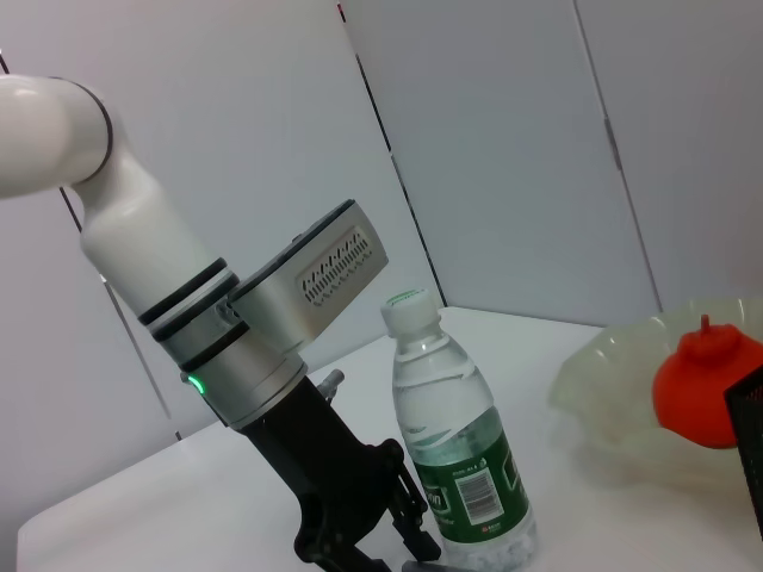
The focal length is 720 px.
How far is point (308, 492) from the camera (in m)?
0.406
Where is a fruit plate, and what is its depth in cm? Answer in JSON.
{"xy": [602, 386], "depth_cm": 55.2}
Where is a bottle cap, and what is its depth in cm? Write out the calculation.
Position in the image: (409, 310)
Edge pixels: (385, 320), (436, 303)
Span in the image = sqrt((436 - 385)^2 + (320 - 303)^2) = 54 px
Real span ≈ 3.2 cm
Distance = focal length * real span / span in the image = 720 * 3.2 / 54 = 42.7 cm
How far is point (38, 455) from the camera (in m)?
0.837
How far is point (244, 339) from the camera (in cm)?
39.6
